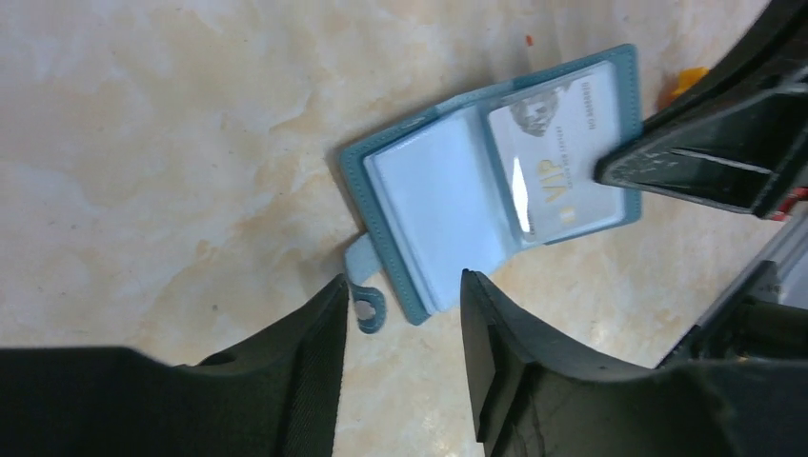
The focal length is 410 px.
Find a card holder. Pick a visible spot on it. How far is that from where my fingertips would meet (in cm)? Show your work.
Where the fingertips would meet: pixel (410, 282), depth ≈ 14.9 cm
Card holder: pixel (473, 186), depth ≈ 22.2 cm
Forward = object depth - fingertip depth = 22.2 - 14.9 = 7.3 cm
Right of the fingertips ≈ 3.3 cm
Down from the fingertips ≈ -4.2 cm
Total distance = sqrt(forward^2 + right^2 + down^2) = sqrt(7.3^2 + 3.3^2 + (-4.2)^2) = 9.0 cm
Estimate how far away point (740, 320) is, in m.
0.440
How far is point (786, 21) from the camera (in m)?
0.191
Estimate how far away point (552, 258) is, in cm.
28.7
